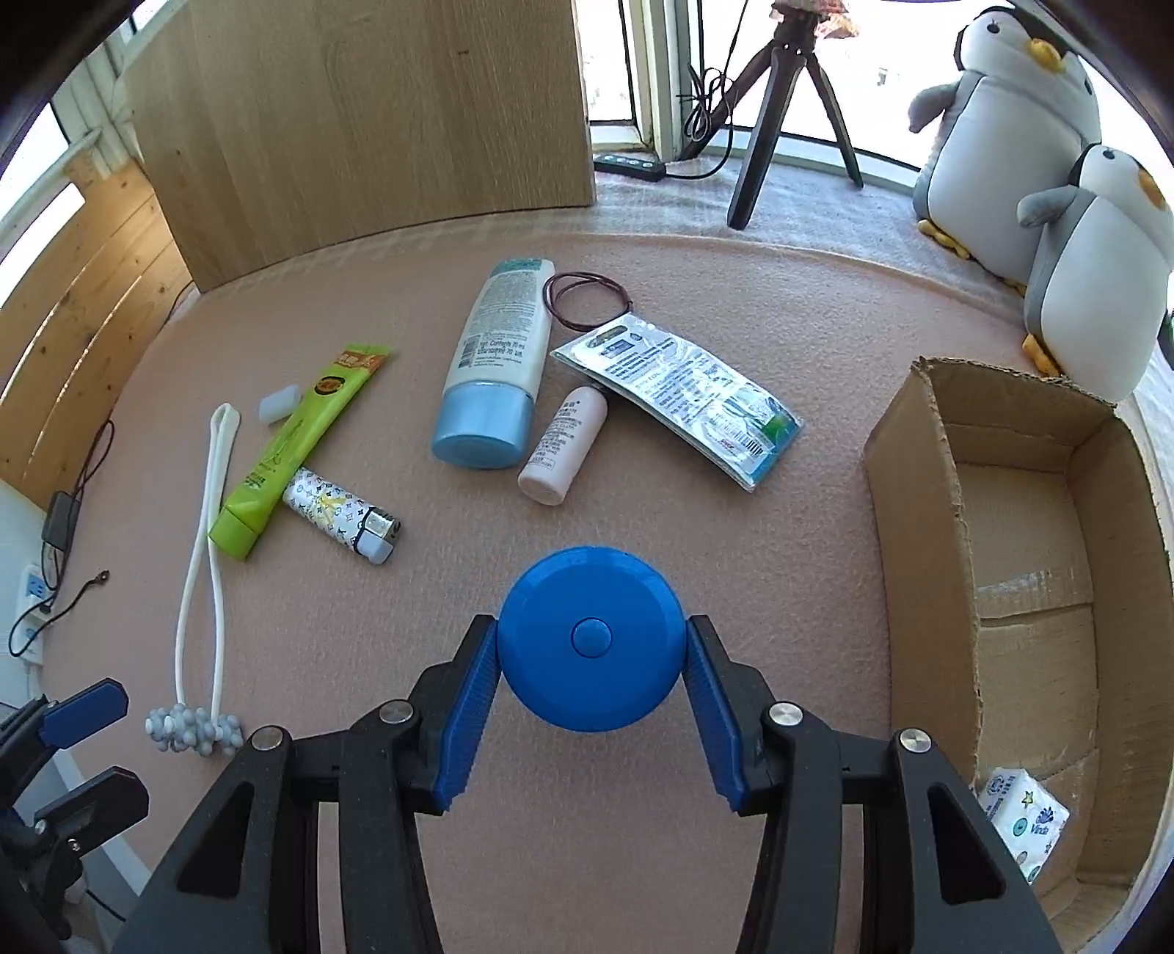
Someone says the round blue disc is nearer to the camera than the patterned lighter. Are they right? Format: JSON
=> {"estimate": "yes"}
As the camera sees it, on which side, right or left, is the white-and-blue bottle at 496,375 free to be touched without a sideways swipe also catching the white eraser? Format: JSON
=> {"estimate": "right"}
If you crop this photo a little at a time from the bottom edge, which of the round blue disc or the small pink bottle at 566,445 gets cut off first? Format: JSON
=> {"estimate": "the round blue disc"}
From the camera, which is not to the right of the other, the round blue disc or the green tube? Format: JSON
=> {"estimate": "the green tube"}
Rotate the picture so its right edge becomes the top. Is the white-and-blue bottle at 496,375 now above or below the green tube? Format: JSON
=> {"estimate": "above"}
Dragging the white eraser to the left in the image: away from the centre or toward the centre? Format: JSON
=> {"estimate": "away from the centre"}
